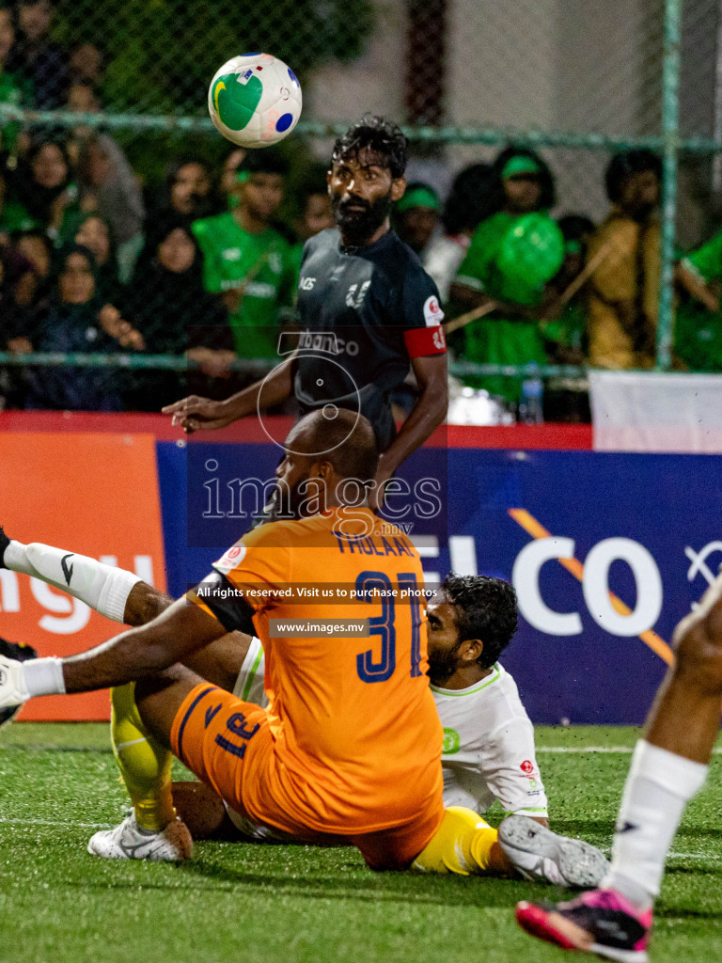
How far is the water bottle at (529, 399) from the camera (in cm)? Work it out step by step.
Opposite edges: (530, 374), (530, 424)
Actual size: about 28.4 cm
Size in the image = 424 - 374 = 50 px
Focal length: about 3150 px
Distance = focal length * actual size / size in the image = 3150 * 28.4 / 50 = 1789.2 cm
